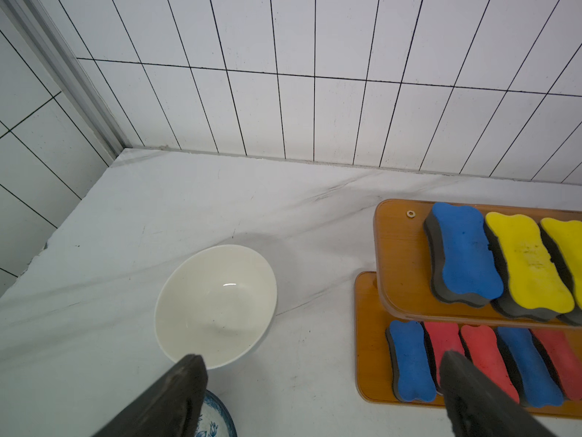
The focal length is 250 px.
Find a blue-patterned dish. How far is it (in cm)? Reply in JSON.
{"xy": [217, 420], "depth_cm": 22.0}
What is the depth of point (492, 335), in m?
0.26
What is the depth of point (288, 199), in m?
0.40
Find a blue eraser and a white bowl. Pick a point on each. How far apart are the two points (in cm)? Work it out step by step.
Blue eraser: pixel (465, 253), depth ≈ 16.5 cm
White bowl: pixel (217, 302), depth ≈ 29.7 cm
Gap across the image ≈ 22.8 cm
Depth gap = 29.7 − 16.5 = 13.2 cm
Distance = √(gap across the image² + depth gap²) = √(22.8² + 13.2²) = 26.3 cm
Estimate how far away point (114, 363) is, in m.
0.27
